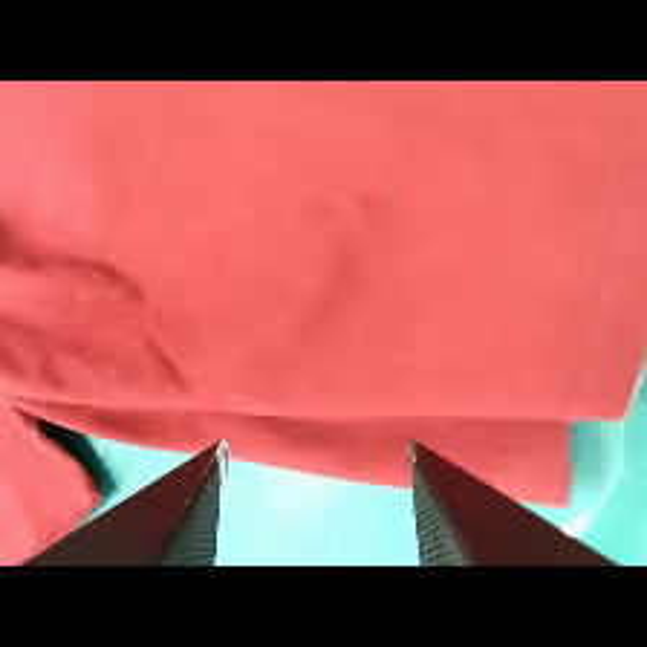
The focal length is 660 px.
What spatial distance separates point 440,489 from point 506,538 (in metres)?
0.025

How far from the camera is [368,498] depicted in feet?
1.010

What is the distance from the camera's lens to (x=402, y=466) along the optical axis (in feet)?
0.916

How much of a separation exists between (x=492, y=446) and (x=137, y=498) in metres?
0.174

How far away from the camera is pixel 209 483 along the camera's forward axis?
0.148 meters

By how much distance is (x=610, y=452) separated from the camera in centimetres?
25.8

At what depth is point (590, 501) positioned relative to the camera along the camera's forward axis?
0.871ft

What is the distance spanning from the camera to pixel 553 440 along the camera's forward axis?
256 millimetres

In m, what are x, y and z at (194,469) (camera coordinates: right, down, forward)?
(-0.019, 0.025, 0.148)

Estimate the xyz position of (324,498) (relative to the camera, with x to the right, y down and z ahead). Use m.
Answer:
(0.021, 0.067, 0.318)

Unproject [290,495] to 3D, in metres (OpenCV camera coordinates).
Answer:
(0.005, 0.067, 0.326)

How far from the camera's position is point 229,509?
34.2 centimetres

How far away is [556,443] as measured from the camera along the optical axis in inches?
10.08

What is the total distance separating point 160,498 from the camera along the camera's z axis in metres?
0.132
